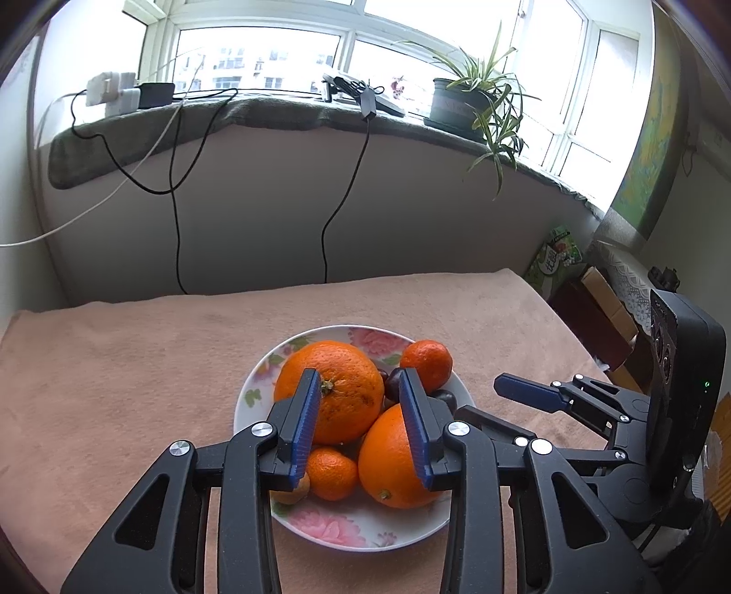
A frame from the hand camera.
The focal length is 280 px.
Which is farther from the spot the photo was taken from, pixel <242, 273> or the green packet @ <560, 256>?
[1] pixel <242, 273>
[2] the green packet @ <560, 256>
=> [2] the green packet @ <560, 256>
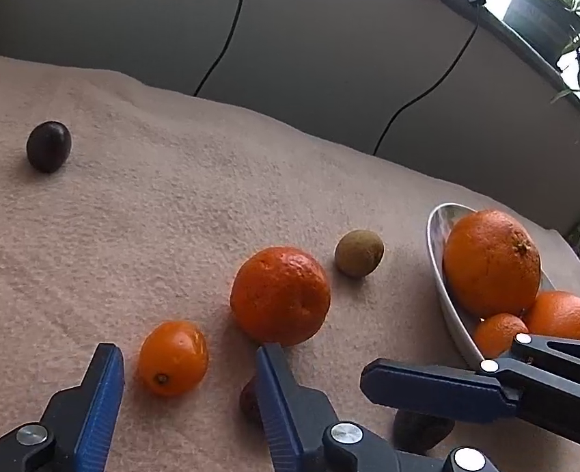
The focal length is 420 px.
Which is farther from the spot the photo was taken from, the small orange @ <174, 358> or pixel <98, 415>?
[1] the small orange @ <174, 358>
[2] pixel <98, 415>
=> [1] the small orange @ <174, 358>
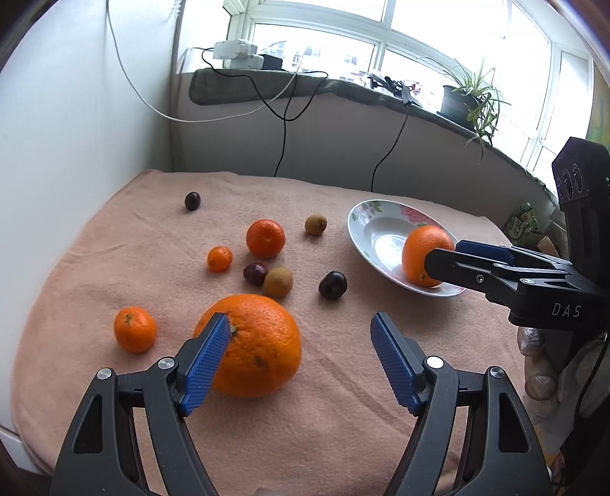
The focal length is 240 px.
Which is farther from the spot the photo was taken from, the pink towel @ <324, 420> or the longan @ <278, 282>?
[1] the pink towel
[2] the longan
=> [2] the longan
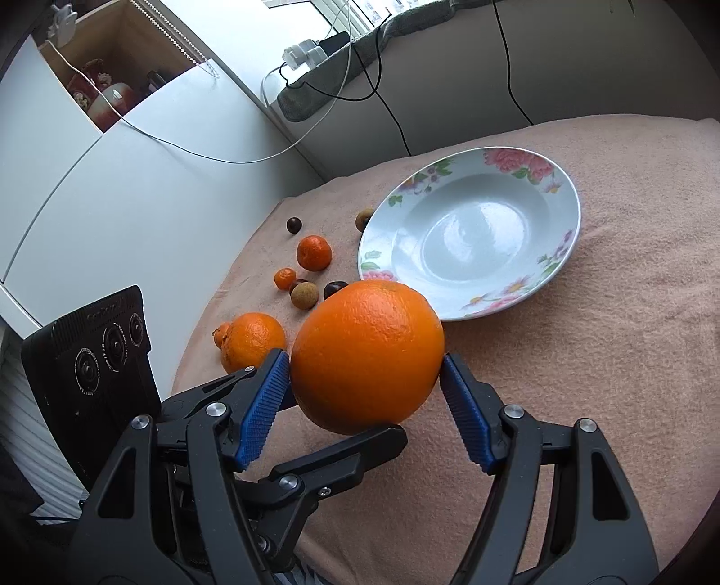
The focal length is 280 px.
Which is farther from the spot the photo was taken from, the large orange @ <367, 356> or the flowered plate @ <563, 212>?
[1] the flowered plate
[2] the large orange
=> [1] the flowered plate
